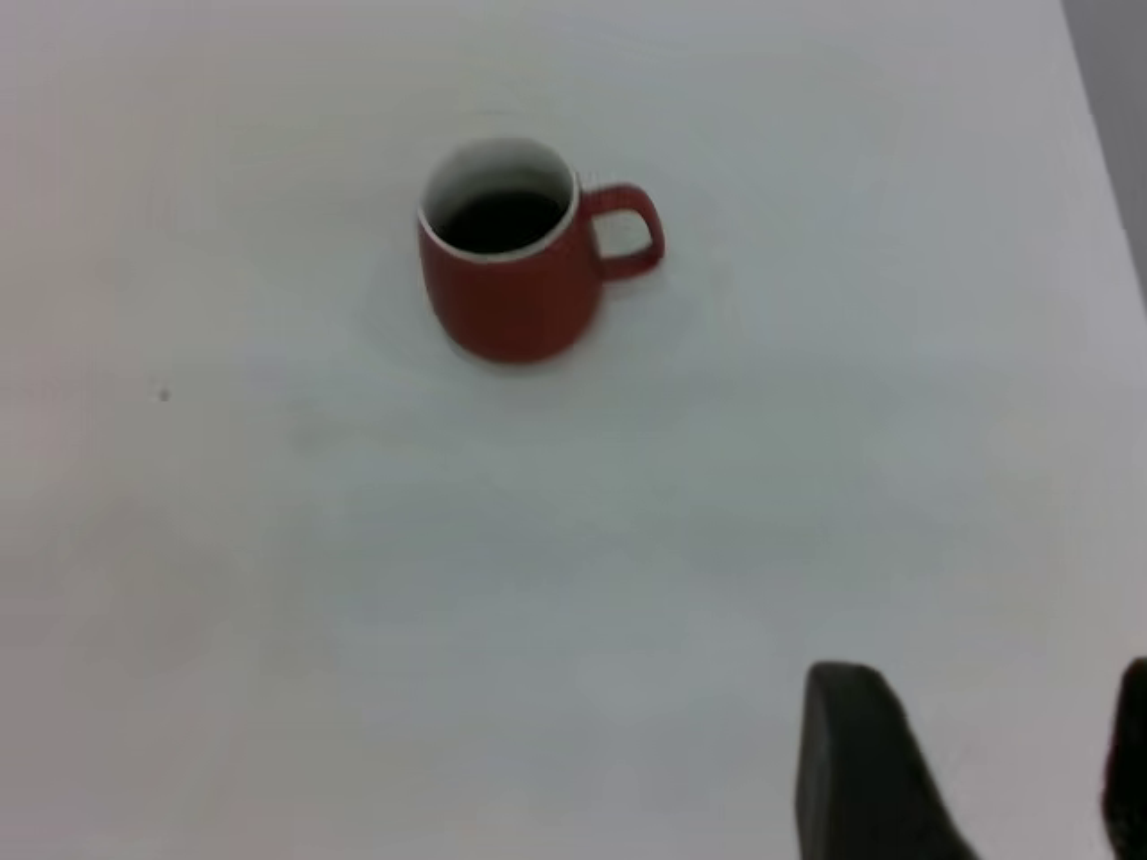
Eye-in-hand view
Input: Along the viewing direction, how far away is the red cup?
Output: 53.8 cm
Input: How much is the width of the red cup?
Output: 10.8 cm
